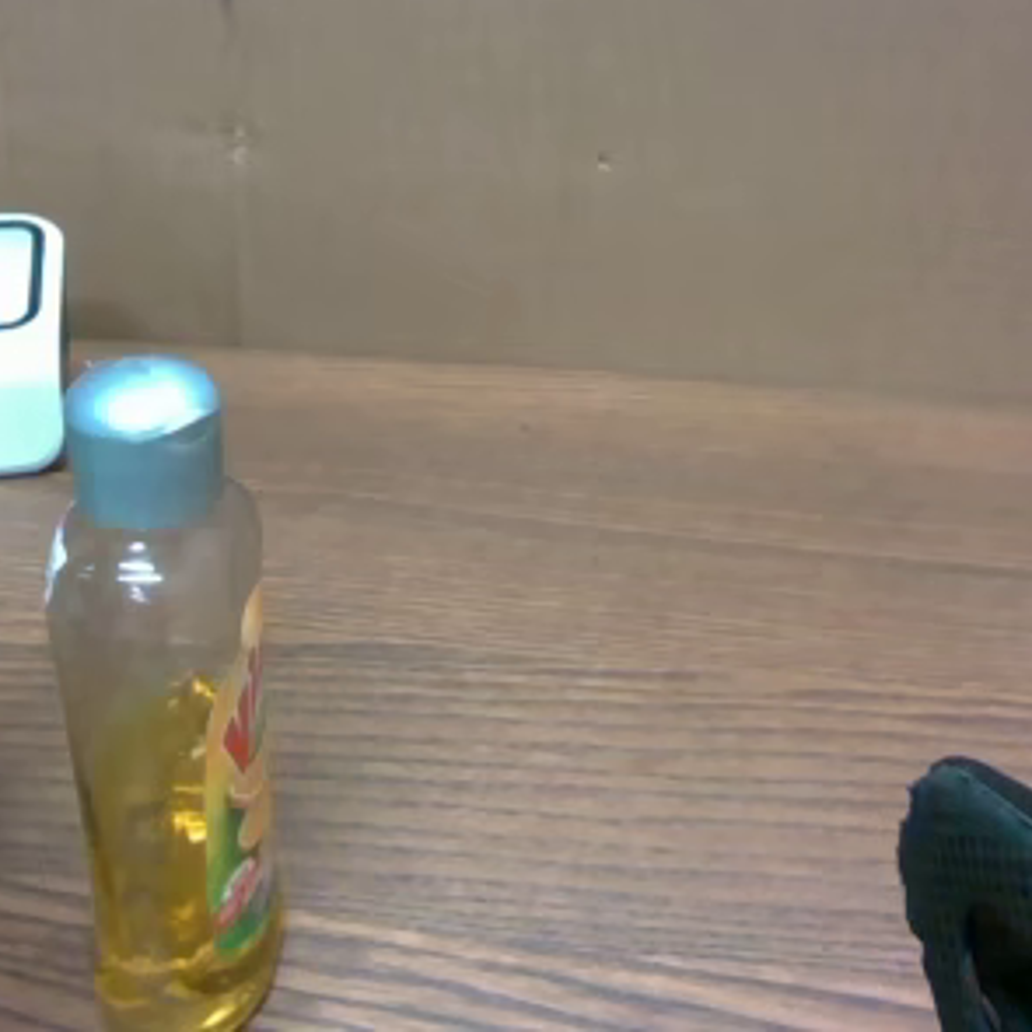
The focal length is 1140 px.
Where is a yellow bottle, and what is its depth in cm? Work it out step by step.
Location: (152, 561)
Endpoints: (64, 700), (260, 689)
Apparent size = sqrt((260 - 64)**2 + (700 - 689)**2) = 196 px
Physical size ~ 4.1 cm
Depth = focal length * physical size / apparent size = 1140 * 4.1 / 196 = 23.8 cm
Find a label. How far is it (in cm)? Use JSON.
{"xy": [239, 792], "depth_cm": 24.8}
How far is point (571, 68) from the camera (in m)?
0.565
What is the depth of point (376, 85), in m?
0.585
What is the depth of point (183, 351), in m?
0.661
